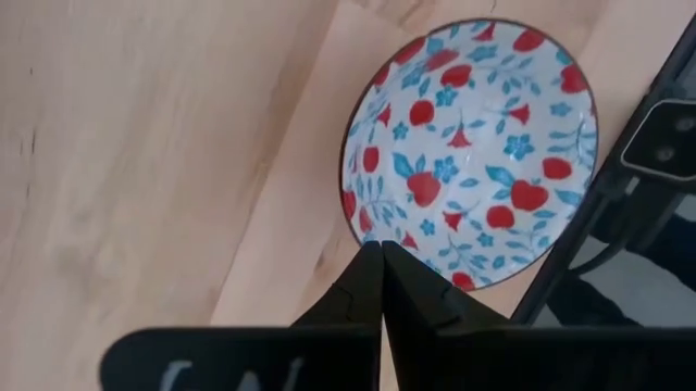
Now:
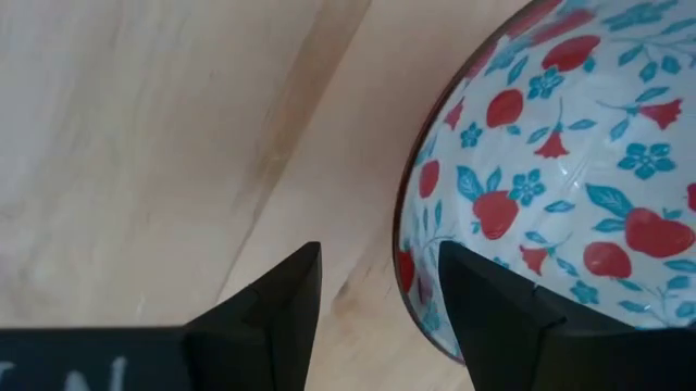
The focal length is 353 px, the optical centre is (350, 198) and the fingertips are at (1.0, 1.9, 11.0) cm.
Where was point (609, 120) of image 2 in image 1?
[493, 120]
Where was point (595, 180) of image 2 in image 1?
[490, 163]
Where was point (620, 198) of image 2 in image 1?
[507, 174]
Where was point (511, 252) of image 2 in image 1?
[437, 216]
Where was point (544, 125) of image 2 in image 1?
[451, 124]
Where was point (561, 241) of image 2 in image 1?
[472, 207]
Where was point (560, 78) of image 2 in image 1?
[455, 92]
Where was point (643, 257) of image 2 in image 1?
[521, 212]
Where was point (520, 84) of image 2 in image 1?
[429, 96]
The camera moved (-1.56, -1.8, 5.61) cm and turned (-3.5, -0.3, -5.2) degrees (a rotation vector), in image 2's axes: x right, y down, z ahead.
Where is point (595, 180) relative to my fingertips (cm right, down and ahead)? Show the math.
Same point in image 1: (490, 163)
Lens distortion: small
Corrected for the turn = (490, 163) rotated by (3.5, 0.3, 5.2) degrees = (497, 154)
Shift in x = 497 - 595 = -98 px
Pixels from centre = 497 - 350 = 147 px
Depth = (focal length * move right - pixels from centre * move ahead) / shift = (353 * (-1.56) - 147 * 5.61) / (-98) = (-550.68 - 824.67) / (-98) = -1375.35 / (-98) = 14.0 cm
Right of the camera = (x - centre x) * depth / focal length = (595 - 350) * 14.0 / 353 = 9.7 cm
Down from the camera = (y - centre y) * depth / focal length = (180 - 198) * 14.0 / 353 = -0.7 cm
Offset = (right, down, depth) - fingertips = (9.7, -0.7, 14.0) - (1.0, 1.9, 11.0) = (8.7, -2.6, 3.0) cm
Is that point where the fingertips would close? no
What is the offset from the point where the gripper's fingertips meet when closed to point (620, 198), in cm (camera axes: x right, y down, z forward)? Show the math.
Same point in image 1: (507, 174)
Lens distortion: small
Corrected for the turn = (507, 174) rotated by (3.5, 0.3, 5.2) degrees = (513, 167)
Shift in x = 513 - 620 = -107 px
Pixels from centre = 513 - 350 = 163 px
Depth = (focal length * move right - pixels from centre * move ahead) / shift = (353 * (-1.56) - 163 * 5.61) / (-107) = (-550.68 - 914.43) / (-107) = -1465.11 / (-107) = 13.7 cm
Right of the camera = (x - centre x) * depth / focal length = (620 - 350) * 13.7 / 353 = 10.5 cm
Down from the camera = (y - centre y) * depth / focal length = (198 - 198) * 13.7 / 353 = 0.0 cm
Offset = (right, down, depth) - fingertips = (10.5, 0.0, 13.7) - (1.0, 1.9, 11.0) = (9.5, -1.9, 2.7) cm
Is that point where the fingertips would close? no
